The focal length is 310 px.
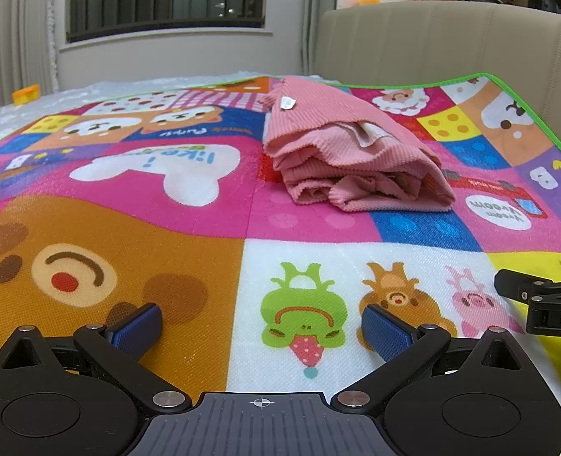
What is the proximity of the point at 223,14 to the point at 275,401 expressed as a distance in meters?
2.283

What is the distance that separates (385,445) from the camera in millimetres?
46

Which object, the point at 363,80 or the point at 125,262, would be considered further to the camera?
the point at 363,80

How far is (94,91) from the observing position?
810 mm

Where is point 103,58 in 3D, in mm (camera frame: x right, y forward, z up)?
(-1129, 1578, 1112)

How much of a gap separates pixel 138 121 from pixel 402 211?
16.93 inches

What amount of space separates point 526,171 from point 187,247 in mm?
473

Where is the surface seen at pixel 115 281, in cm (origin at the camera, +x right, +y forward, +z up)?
(-8.2, 13.9, -2.6)

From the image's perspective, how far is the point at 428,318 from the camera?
0.155m

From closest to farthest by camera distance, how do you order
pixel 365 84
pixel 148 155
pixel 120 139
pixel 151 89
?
pixel 148 155 < pixel 120 139 < pixel 151 89 < pixel 365 84

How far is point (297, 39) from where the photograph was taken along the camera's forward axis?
1.842 m

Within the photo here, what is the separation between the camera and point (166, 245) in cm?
17.5

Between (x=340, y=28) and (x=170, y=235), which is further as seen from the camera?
(x=340, y=28)

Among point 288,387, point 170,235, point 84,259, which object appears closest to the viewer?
point 288,387

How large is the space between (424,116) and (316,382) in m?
0.556

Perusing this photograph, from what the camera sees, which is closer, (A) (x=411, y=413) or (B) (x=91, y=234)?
(A) (x=411, y=413)

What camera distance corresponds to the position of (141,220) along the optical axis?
0.185 m

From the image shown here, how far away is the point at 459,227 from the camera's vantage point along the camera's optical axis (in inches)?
9.60

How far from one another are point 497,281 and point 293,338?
0.488ft

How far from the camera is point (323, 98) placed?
0.292 metres

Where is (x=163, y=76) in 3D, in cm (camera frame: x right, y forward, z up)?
(-74.4, 176.3, 99.3)

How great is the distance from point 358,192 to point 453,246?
9.1 centimetres

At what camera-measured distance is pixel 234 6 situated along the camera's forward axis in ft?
5.691
